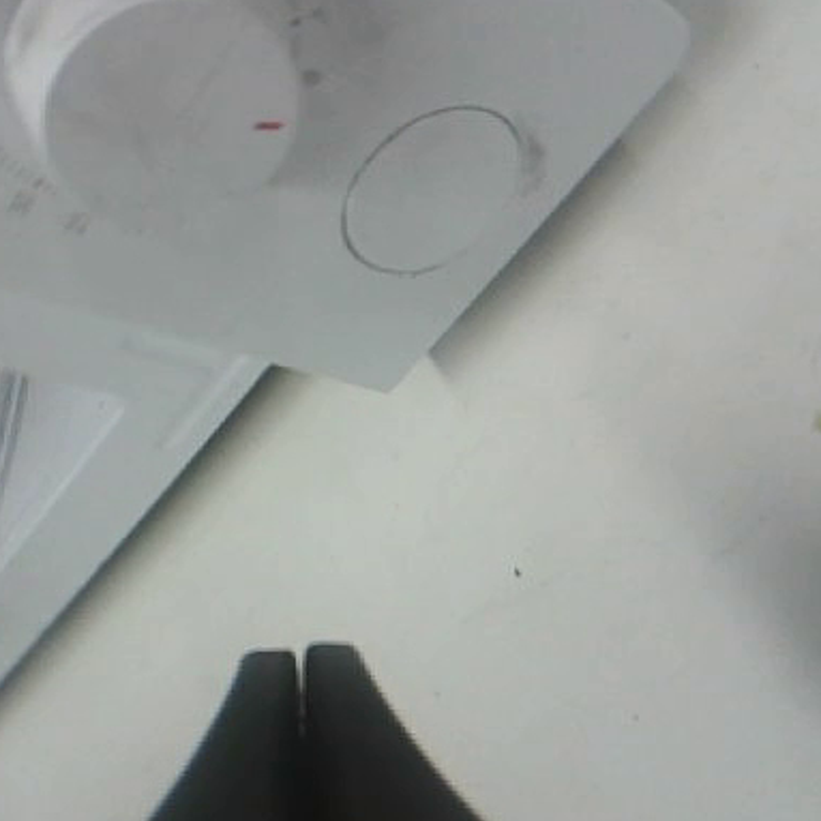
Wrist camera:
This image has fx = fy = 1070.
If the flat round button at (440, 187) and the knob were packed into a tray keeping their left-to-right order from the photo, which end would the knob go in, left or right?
left
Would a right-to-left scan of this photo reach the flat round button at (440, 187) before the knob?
yes
